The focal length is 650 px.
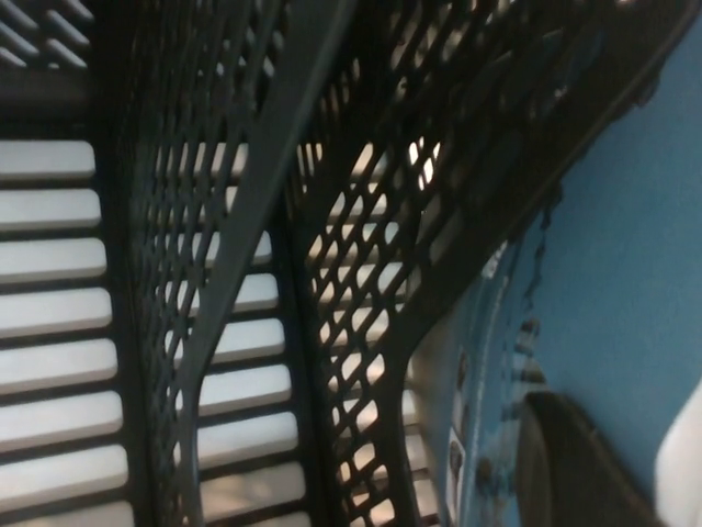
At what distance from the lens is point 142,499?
11.10 inches

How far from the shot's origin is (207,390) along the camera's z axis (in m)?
0.30
